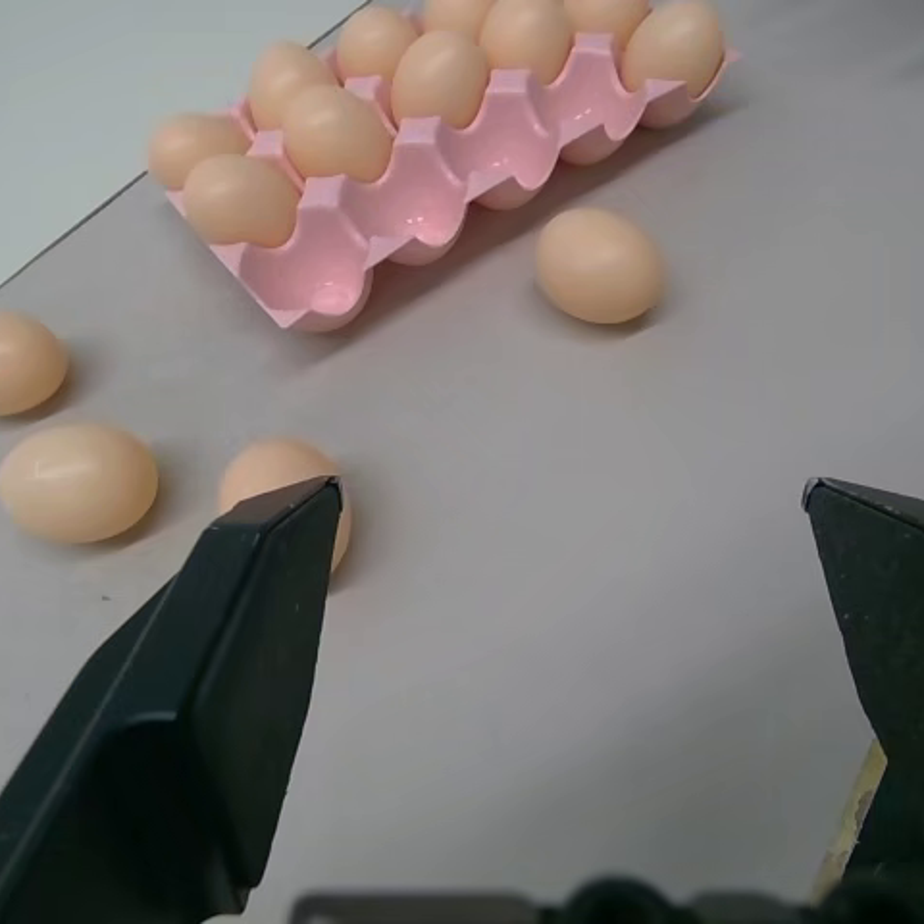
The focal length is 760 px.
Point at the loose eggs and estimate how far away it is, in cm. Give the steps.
Position in the image: (76, 482)
Edges: (77, 424), (77, 543)
Span in the image = 543 - 424 = 119 px
Real span ≈ 3.8 cm
Depth = focal length * real span / span in the image = 760 * 3.8 / 119 = 24.3 cm
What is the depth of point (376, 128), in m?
0.299
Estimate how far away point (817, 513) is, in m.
0.102
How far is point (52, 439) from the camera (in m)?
0.233
